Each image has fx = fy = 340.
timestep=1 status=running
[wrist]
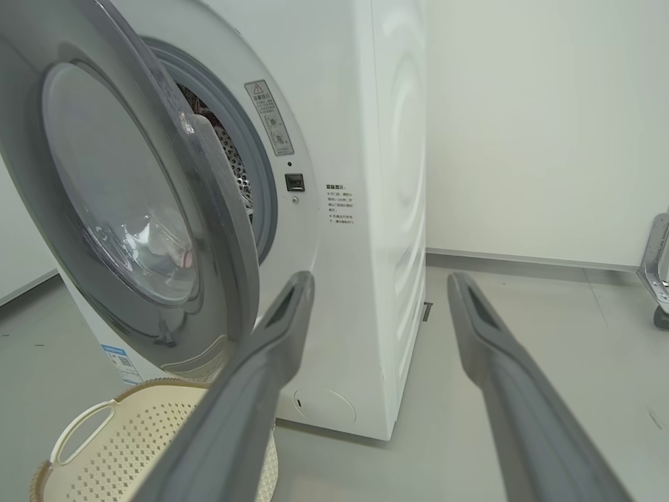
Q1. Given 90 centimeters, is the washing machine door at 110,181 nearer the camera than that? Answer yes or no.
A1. yes

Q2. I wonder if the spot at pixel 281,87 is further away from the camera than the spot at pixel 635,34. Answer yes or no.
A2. no

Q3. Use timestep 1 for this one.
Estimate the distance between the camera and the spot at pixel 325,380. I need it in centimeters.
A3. 53.5

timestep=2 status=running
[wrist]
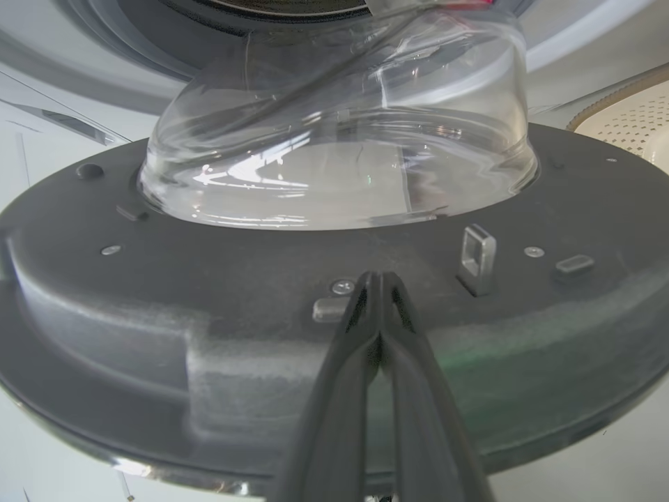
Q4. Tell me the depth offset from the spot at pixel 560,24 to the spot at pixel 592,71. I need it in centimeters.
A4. 5.9

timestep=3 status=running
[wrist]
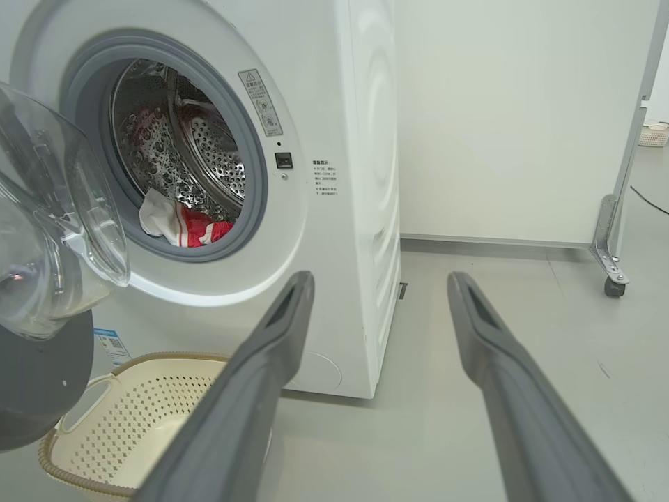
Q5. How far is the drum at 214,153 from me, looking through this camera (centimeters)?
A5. 80.6

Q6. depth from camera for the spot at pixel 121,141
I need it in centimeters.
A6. 64.2

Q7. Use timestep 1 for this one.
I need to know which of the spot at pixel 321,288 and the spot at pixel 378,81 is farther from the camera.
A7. spot at pixel 321,288

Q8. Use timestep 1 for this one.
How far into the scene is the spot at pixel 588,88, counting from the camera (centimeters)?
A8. 71.0

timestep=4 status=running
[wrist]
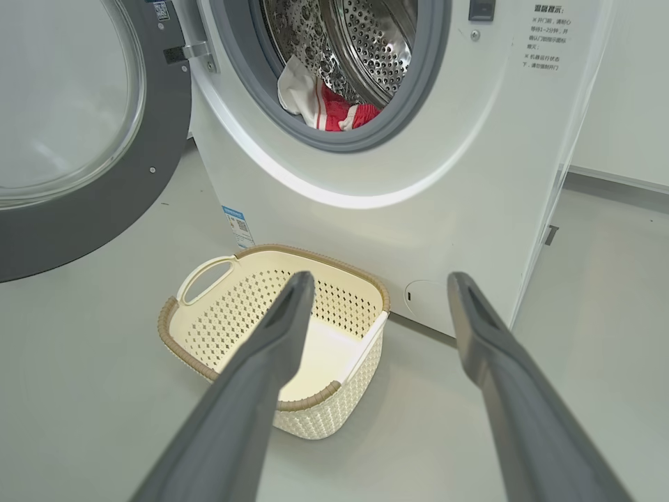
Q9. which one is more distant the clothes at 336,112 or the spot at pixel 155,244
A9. spot at pixel 155,244

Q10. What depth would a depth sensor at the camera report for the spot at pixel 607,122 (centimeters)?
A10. 74.4

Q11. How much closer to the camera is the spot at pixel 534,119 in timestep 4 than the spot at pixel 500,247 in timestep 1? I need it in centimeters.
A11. 65.6

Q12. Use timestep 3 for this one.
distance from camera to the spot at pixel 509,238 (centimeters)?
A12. 103.3

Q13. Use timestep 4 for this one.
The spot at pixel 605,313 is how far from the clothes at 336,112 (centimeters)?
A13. 59.5

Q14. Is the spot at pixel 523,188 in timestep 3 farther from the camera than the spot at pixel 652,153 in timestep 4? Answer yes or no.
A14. yes

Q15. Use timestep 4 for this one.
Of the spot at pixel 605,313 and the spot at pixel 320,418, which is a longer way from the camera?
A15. spot at pixel 605,313

